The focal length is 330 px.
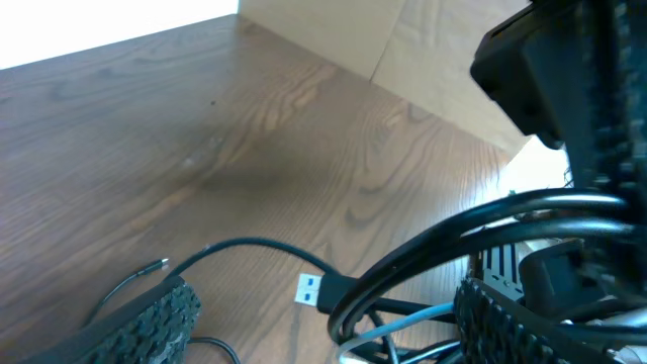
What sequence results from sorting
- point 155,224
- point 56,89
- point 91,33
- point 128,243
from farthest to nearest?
point 91,33 > point 56,89 > point 155,224 > point 128,243

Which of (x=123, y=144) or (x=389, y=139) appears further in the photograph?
(x=389, y=139)

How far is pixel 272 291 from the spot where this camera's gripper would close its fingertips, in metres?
0.28

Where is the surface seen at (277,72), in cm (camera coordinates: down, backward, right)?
(-24.1, -72.0, -10.6)

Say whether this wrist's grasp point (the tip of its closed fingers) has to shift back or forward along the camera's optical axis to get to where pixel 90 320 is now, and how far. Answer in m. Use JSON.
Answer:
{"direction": "forward", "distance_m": 0.192}

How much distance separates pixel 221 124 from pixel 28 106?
0.817 ft

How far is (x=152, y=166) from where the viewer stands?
42.8 cm

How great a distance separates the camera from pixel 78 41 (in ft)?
1.80

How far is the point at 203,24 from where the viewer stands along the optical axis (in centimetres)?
77.5

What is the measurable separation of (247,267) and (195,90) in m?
0.36

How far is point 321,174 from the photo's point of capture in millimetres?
525

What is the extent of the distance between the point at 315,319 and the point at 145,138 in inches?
13.36

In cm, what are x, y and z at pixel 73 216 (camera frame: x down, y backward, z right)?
(3.7, -34.7, -27.0)

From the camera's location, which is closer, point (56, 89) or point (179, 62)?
point (56, 89)

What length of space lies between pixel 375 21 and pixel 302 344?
0.70m

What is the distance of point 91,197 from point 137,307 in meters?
0.37

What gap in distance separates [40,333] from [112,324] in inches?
11.66

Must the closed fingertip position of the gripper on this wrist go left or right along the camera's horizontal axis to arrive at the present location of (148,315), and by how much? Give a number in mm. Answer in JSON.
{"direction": "left", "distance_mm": 41}

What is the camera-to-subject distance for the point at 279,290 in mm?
364

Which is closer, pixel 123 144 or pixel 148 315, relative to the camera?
pixel 148 315

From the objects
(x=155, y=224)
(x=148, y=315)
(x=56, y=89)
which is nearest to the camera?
(x=148, y=315)

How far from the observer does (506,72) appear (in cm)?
12.3

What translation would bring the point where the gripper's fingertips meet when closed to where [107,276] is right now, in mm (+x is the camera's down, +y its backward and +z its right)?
(58, -221, -212)

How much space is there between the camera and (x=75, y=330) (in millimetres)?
278

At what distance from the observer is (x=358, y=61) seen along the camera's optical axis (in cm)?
82.9

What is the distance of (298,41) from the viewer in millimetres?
862

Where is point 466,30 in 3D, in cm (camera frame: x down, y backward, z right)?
(-32.6, -70.2, 30.3)
